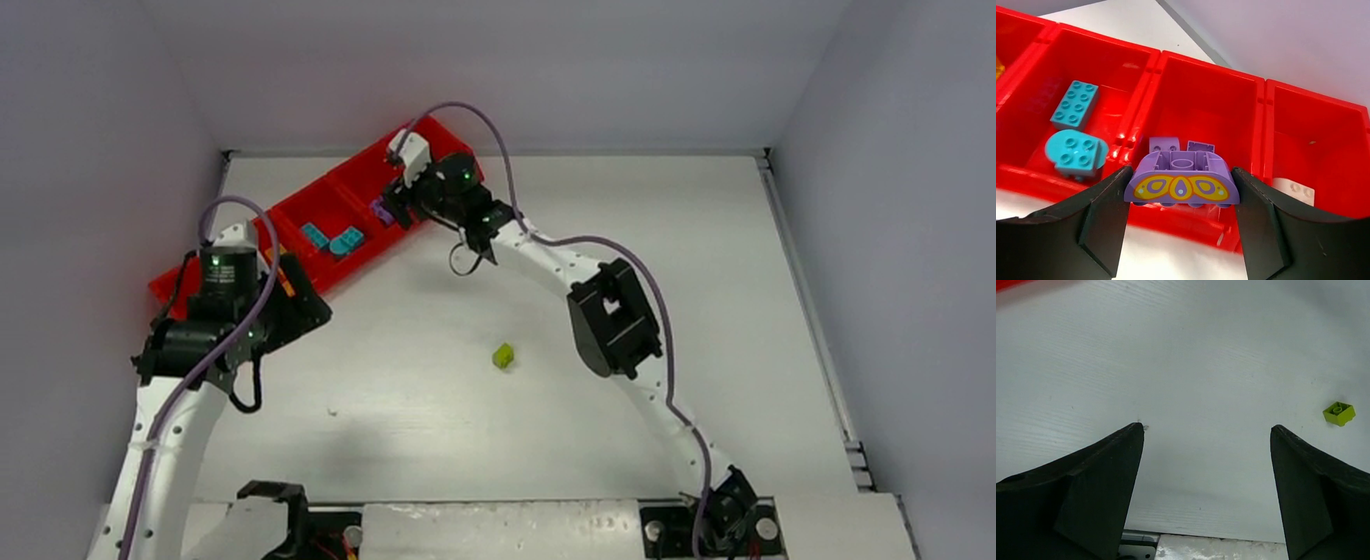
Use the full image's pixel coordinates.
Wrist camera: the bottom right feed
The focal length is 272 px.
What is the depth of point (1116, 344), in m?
0.308
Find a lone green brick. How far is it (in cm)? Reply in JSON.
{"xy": [1340, 413], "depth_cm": 40.3}
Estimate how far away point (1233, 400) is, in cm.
36.7
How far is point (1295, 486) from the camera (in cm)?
10.1
